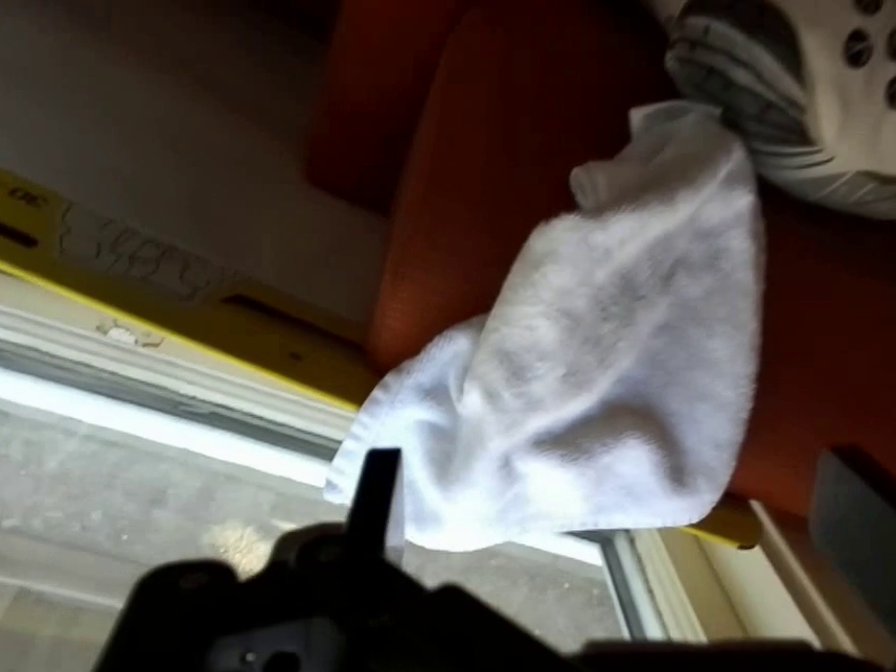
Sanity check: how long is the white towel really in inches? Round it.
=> 10
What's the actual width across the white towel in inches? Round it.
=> 6
